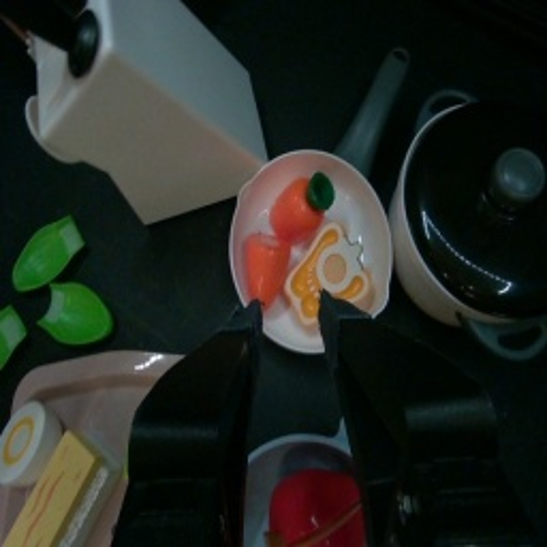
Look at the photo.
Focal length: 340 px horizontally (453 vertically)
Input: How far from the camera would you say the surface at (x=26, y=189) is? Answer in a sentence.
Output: That's 32.1 centimeters.
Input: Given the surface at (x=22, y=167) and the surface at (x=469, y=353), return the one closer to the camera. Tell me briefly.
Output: The surface at (x=469, y=353).
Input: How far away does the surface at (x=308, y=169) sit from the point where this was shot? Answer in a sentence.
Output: The depth is 28.1 centimeters.
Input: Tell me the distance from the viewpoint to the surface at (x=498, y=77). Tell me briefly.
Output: Somewhere near 32.4 centimeters.
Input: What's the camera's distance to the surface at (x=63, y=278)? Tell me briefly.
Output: Approximately 29.7 centimeters.
